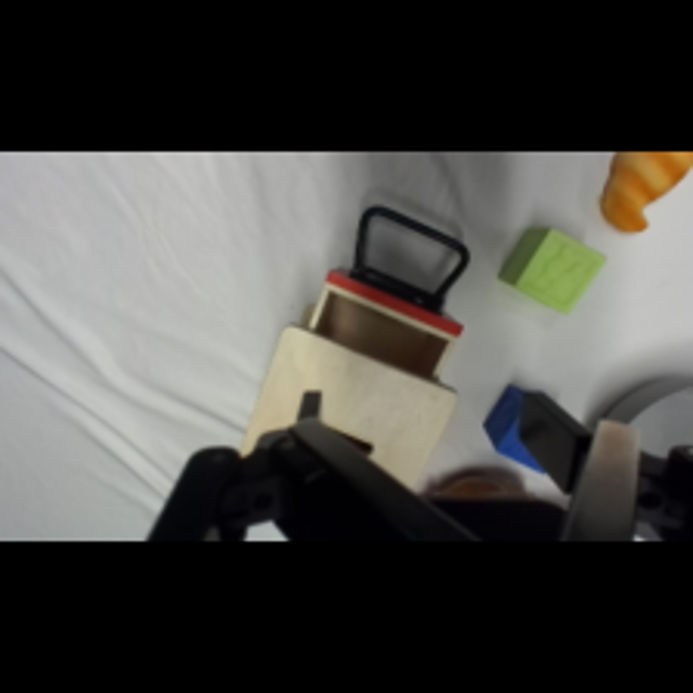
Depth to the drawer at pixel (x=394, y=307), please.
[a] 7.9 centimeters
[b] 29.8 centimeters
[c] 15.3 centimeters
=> b
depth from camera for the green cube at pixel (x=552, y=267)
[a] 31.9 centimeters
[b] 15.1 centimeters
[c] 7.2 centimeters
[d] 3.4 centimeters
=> a
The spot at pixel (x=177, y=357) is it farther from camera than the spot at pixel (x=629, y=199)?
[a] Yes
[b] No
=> a
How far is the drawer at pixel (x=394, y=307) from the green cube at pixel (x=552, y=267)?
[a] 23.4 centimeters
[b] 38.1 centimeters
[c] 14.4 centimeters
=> c
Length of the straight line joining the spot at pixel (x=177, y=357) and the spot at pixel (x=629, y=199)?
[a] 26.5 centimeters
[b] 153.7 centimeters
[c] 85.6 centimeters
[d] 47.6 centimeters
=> d
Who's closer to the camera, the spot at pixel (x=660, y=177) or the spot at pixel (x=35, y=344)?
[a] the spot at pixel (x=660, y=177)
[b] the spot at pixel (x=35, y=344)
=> a
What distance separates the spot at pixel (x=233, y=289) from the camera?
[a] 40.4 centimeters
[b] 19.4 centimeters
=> a
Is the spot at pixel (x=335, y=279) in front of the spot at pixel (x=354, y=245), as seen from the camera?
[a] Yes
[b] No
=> a
